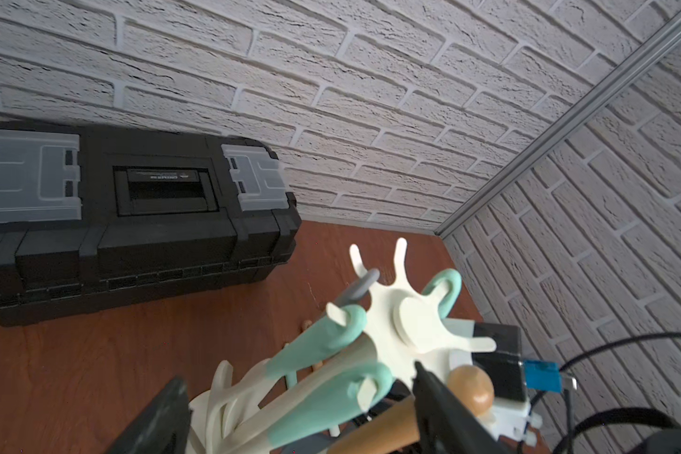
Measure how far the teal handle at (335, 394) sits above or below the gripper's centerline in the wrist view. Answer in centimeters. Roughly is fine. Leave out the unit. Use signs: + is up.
-7
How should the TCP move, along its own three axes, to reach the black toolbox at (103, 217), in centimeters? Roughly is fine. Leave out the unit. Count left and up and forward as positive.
[+23, -9, +26]
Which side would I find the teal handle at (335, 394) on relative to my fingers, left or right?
right
